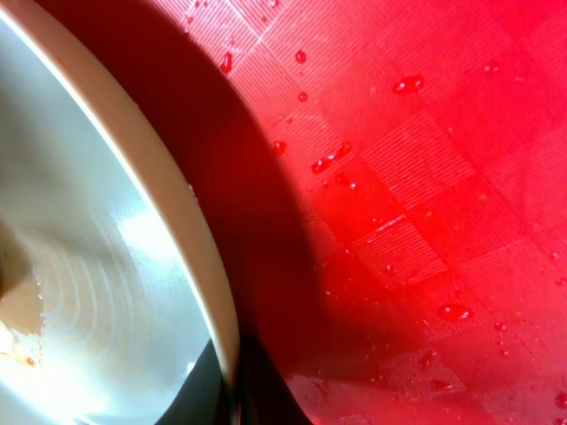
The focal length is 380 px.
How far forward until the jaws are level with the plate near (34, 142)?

~2.1 cm

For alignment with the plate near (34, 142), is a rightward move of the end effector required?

No

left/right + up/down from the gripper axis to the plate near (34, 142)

Left by 5.0 cm, then up by 4.7 cm

